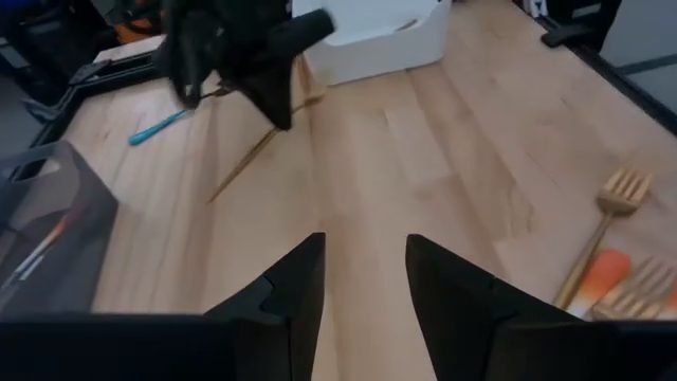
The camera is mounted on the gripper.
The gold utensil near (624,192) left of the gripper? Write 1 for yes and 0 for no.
0
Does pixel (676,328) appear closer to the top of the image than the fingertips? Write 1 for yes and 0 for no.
0
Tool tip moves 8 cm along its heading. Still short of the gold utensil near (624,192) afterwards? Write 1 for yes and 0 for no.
1
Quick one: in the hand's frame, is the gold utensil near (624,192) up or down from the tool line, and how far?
4.0 cm down
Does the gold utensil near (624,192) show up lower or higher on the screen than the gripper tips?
higher
